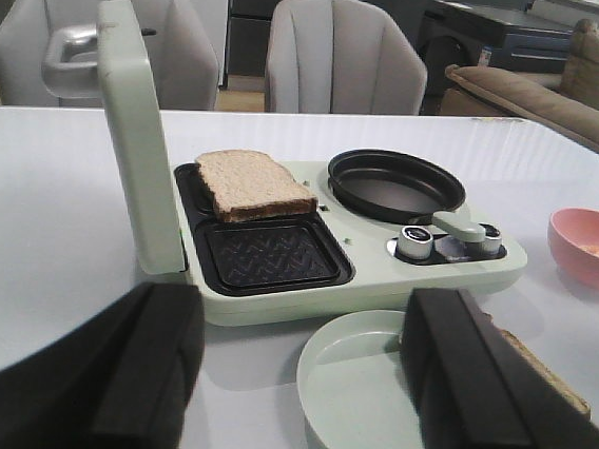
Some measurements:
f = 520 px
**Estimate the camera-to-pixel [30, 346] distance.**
Pixel [30, 346] is at a depth of 42.9 cm.

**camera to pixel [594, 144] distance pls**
Relative to the camera, pixel [594, 144] sits at a depth of 145.6 cm.

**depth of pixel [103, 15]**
Looking through the camera, pixel [103, 15] is about 41.6 cm away.

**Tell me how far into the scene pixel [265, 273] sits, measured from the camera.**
Seen from the camera, pixel [265, 273] lies at a depth of 45.6 cm.

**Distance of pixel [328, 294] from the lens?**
Pixel [328, 294] lies at roughly 44.5 cm from the camera.

